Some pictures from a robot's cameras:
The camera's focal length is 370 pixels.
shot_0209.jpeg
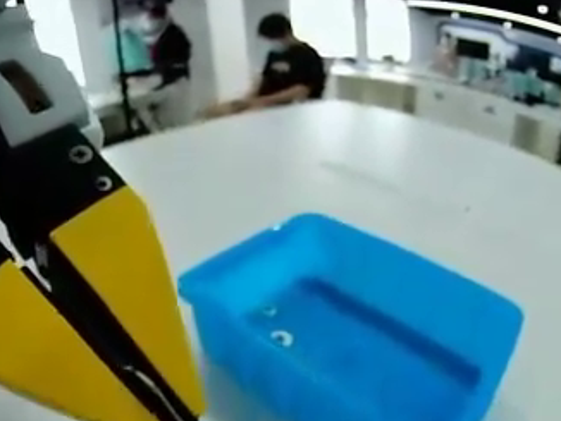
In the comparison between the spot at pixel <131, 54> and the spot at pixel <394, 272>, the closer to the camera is the spot at pixel <394, 272>.
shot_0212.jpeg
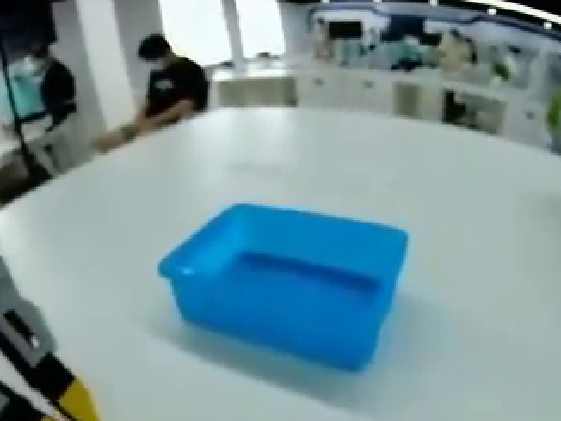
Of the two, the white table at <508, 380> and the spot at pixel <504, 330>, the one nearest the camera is the white table at <508, 380>.
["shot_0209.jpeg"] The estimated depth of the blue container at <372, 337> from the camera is 9 inches.
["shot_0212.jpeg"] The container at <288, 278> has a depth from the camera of 13 inches.
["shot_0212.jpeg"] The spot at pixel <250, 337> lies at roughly 10 inches from the camera.
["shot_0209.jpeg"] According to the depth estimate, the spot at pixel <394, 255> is 9 inches from the camera.
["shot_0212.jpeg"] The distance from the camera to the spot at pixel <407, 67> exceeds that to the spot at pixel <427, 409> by 175 inches.
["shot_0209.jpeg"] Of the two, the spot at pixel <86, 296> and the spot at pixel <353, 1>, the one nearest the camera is the spot at pixel <86, 296>.
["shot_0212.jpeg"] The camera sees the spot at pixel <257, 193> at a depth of 21 inches.
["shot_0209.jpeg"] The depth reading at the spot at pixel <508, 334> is 7 inches.
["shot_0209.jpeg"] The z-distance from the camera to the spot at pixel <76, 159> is 3 inches.
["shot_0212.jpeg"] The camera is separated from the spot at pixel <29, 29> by 53 inches.
